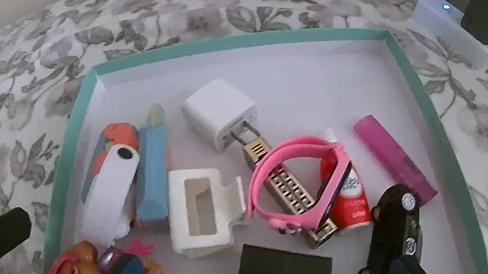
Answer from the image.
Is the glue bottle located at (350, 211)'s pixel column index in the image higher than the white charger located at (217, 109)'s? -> yes
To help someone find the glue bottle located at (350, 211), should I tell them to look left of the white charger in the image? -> no
